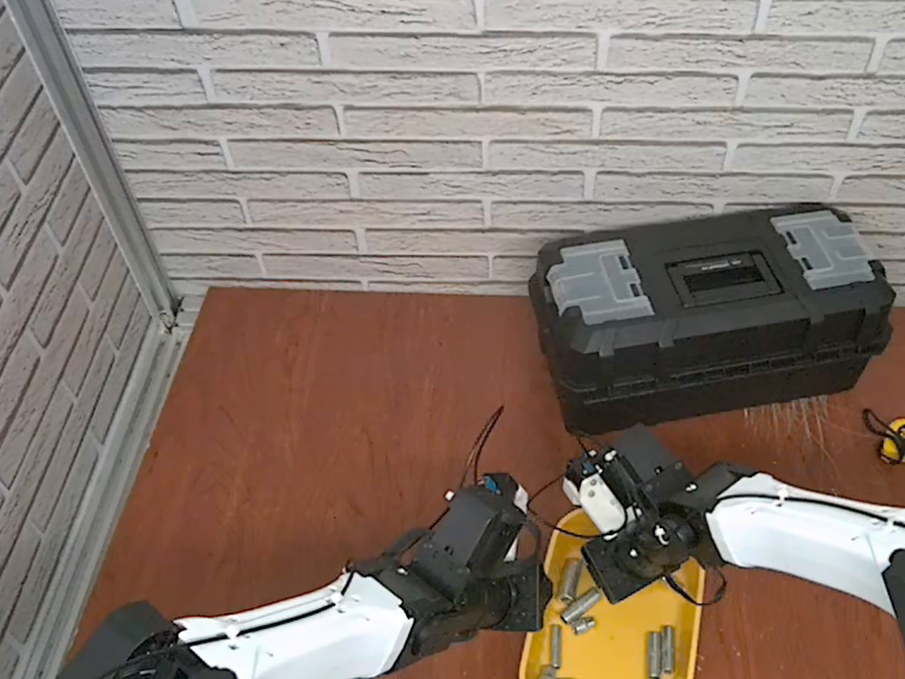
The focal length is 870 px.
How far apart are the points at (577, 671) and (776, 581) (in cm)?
24.6
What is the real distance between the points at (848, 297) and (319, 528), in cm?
67.3
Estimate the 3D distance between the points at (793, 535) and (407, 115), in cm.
69.7
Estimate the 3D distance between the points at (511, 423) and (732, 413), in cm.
28.5
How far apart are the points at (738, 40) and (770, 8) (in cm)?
4.6
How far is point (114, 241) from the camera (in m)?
1.136
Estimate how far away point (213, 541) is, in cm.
100.3
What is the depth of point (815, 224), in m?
1.085
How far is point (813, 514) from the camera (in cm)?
61.7
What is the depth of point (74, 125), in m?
1.010
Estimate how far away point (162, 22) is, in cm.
94.9
